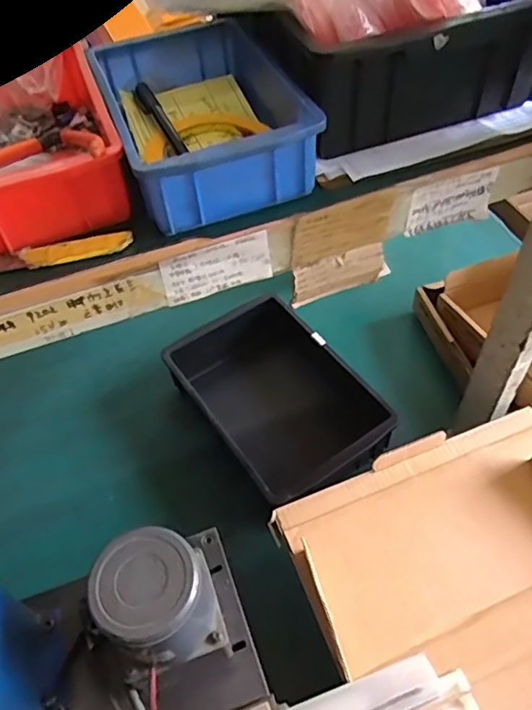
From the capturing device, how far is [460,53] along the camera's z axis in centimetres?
40.4

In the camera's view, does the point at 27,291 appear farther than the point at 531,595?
No

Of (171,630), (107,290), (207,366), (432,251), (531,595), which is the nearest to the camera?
(171,630)

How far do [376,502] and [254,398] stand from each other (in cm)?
27.1

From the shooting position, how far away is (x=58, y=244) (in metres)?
0.399

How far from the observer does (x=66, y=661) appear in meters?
0.469

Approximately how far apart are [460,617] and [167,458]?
0.430m

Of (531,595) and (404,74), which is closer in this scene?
(404,74)

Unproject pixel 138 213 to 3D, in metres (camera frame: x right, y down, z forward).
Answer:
(-0.092, -0.102, 0.411)

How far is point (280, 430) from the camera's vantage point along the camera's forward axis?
836 mm

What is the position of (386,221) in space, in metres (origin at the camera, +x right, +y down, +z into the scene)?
(0.096, -0.106, 0.454)

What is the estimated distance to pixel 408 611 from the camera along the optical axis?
1.846ft

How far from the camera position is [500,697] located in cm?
51.9

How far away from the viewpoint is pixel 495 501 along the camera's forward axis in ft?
1.997

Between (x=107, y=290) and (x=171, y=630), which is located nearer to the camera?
(x=171, y=630)

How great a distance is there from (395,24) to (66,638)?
552mm

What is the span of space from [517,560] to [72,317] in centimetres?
48.9

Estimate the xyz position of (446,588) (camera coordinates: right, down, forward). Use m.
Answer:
(0.182, 0.235, 0.574)

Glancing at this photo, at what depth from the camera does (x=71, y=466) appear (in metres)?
0.830

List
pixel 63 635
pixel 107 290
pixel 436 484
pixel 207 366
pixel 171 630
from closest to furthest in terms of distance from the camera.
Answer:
pixel 171 630
pixel 107 290
pixel 63 635
pixel 436 484
pixel 207 366

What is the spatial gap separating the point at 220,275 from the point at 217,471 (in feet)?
1.328

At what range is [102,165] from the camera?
0.379 meters

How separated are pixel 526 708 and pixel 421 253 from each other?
0.686 meters
